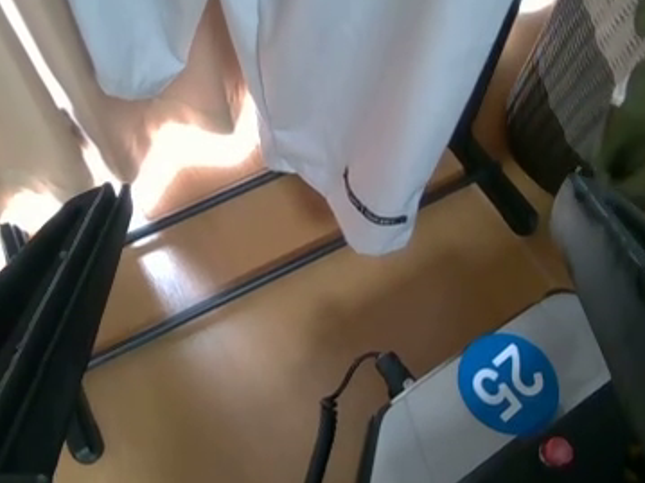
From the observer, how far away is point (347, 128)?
61.4 cm

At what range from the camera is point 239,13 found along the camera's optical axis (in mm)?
575

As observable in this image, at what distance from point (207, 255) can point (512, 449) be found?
0.528 meters

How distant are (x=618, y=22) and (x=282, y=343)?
60.3 cm

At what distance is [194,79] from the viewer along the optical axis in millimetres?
814

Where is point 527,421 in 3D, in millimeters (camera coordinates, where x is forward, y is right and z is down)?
(582, 199, 175)

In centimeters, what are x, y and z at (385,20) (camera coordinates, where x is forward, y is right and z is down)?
(46.0, 5.0, -17.6)

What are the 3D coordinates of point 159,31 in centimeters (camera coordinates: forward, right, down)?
(66.3, -19.1, -24.6)

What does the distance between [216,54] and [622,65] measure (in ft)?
1.637

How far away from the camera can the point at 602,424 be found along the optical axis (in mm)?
581

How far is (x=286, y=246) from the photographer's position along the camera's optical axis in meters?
0.932

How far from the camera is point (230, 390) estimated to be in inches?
33.11

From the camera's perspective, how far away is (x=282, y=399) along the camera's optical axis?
842 mm

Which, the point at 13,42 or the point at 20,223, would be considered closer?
the point at 13,42

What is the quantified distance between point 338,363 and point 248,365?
0.434 feet

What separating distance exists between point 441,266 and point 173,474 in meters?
0.504

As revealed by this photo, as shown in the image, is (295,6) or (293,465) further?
(293,465)

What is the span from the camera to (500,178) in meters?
0.989

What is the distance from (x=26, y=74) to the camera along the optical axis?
639 millimetres

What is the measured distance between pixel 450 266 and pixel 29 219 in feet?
2.156

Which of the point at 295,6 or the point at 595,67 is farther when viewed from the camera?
the point at 595,67
